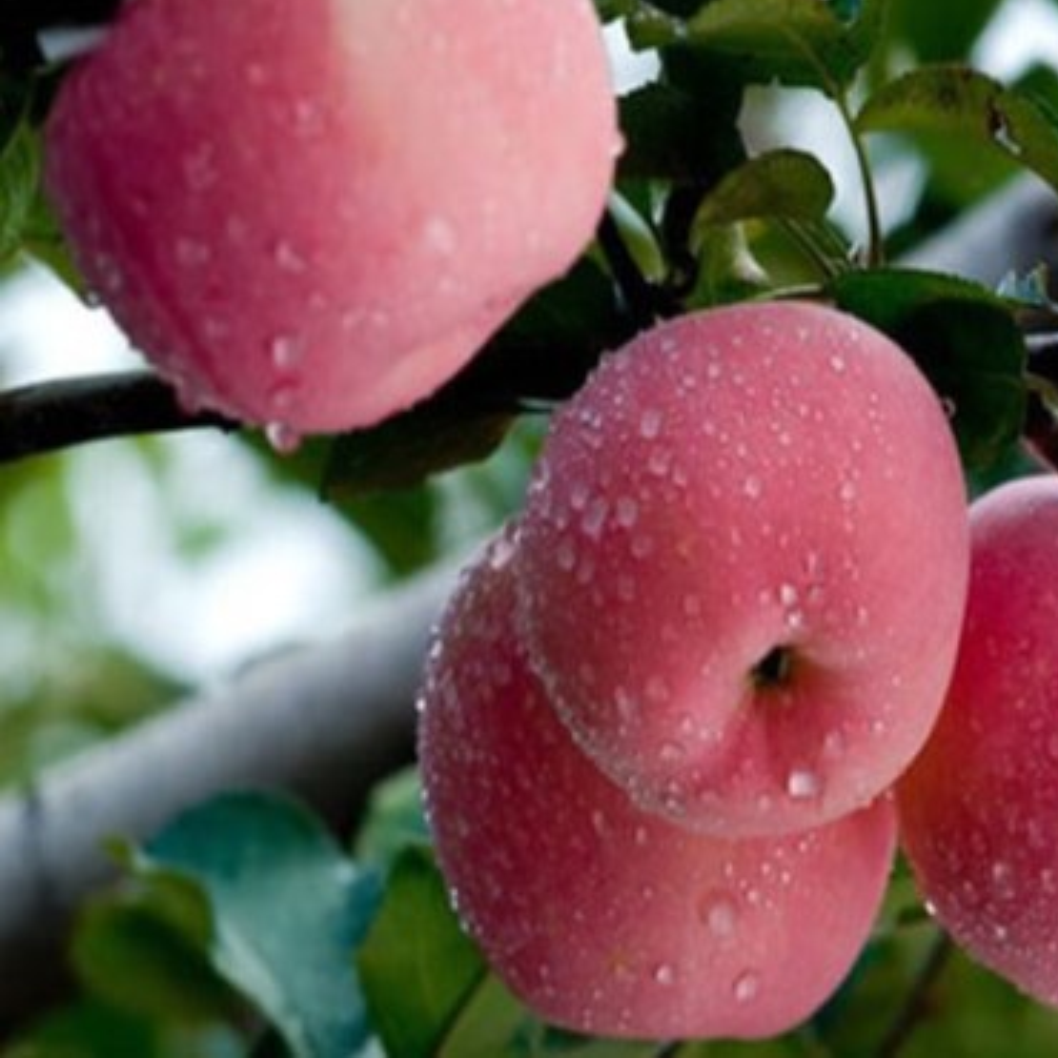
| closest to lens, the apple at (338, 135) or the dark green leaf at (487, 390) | the apple |
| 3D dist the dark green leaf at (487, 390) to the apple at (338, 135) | 14cm |
